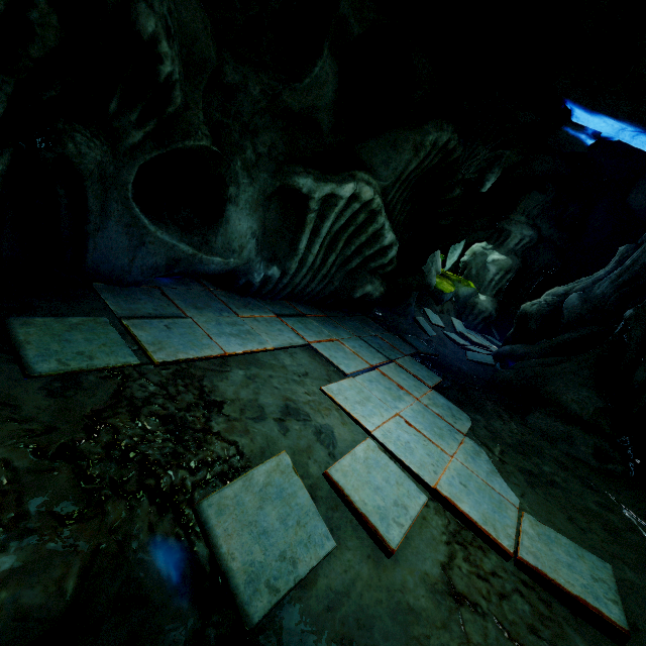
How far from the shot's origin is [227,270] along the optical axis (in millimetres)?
4621

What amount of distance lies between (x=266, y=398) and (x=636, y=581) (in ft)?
13.0

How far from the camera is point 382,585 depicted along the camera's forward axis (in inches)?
93.0

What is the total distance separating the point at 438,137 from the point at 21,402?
20.1 ft

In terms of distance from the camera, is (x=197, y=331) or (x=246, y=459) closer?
(x=246, y=459)

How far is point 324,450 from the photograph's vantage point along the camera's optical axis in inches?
122

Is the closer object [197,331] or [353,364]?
[197,331]

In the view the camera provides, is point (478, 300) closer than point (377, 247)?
No

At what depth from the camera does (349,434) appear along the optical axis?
11.4 ft

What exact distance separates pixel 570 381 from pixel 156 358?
22.3ft

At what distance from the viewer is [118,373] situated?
8.93 ft

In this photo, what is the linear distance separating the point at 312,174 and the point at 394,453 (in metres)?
3.94

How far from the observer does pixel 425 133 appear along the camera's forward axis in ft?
17.1

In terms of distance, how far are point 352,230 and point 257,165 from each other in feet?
6.06

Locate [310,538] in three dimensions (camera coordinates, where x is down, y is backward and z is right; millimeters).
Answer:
(1566, -2348, -92)

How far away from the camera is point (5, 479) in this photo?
170 cm

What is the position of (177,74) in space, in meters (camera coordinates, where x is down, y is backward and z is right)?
(-2.43, -3.15, -1.42)

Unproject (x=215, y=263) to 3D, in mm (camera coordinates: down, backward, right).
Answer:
(-803, -4391, -1461)

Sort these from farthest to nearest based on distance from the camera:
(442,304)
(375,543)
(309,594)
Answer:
(442,304) > (375,543) > (309,594)

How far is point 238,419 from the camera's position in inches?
114

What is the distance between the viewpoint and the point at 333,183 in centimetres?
475

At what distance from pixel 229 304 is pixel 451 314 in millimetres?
10399

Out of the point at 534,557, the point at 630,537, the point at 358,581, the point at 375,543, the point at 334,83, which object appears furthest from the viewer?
the point at 334,83
